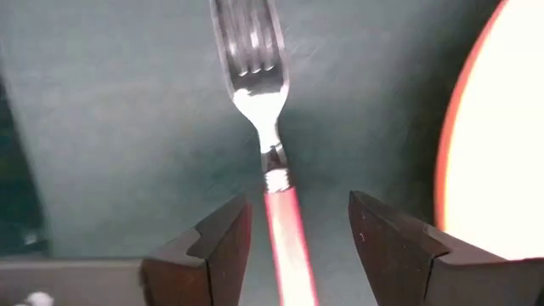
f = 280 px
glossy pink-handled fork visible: 1.
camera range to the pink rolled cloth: Pink rolled cloth not found.
